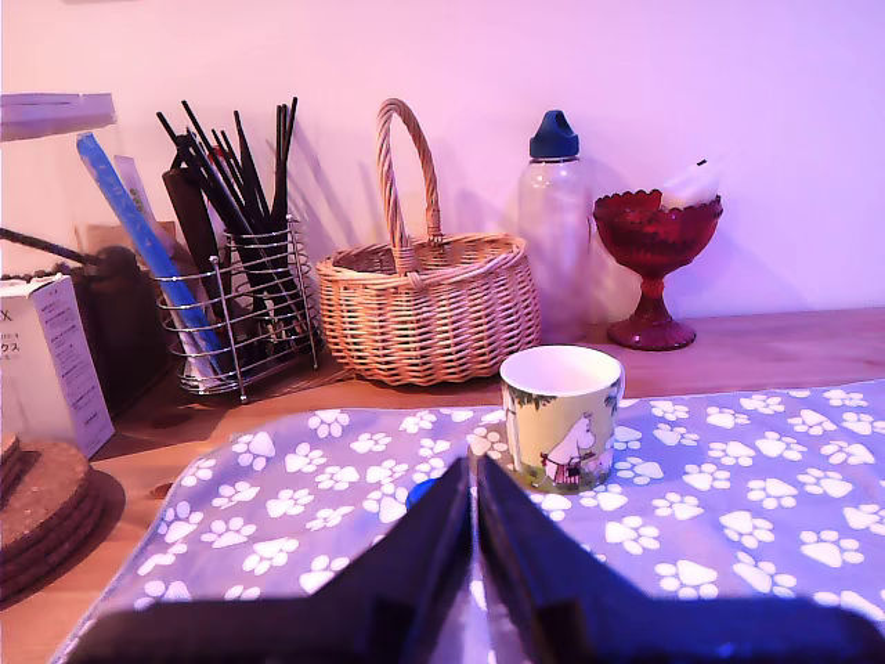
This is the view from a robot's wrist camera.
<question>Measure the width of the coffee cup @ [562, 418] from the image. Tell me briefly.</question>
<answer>Best guess: 0.070m.</answer>
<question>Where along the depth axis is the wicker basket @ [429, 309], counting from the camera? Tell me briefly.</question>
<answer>0.551m or so.</answer>
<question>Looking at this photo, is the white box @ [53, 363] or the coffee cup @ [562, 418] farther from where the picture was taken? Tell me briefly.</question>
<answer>Farther: the white box</answer>
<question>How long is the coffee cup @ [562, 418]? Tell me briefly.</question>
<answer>close to 0.103m</answer>
